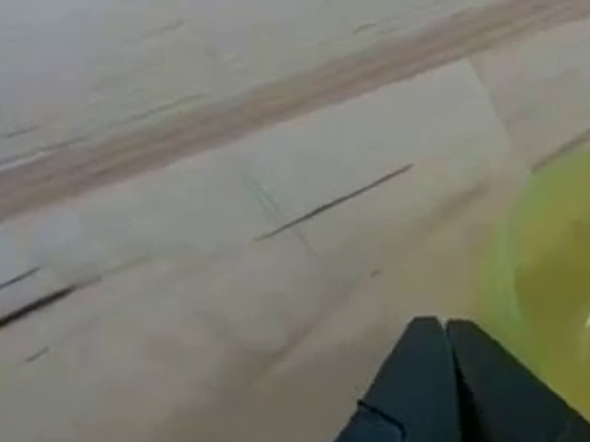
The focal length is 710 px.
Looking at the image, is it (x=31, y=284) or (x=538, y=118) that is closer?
(x=31, y=284)

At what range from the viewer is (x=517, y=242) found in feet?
0.394

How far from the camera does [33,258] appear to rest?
99 millimetres

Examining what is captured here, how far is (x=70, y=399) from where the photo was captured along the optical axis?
9.6 centimetres

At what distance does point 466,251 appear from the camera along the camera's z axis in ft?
0.383

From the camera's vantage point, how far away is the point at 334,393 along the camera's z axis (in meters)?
0.105

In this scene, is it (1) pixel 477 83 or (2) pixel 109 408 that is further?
(1) pixel 477 83

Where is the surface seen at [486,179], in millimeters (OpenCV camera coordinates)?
(34, -7, 123)

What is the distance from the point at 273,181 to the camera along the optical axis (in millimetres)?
112

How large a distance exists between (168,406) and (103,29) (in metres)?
0.057

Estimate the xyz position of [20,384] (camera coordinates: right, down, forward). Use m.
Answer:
(-0.034, 0.021, 0.095)

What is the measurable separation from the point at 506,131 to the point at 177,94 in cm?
5.9

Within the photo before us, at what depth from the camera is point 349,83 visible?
12.2 centimetres

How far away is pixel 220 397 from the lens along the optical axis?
3.96 inches

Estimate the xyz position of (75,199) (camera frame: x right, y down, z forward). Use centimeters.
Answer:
(-3.0, -0.3, 10.3)

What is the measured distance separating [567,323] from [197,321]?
0.209 ft

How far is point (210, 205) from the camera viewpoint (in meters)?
0.108

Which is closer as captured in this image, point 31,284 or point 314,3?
point 31,284

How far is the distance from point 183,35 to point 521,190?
6.3cm

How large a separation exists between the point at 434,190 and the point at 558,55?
1.77 inches

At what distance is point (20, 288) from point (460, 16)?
3.56 inches
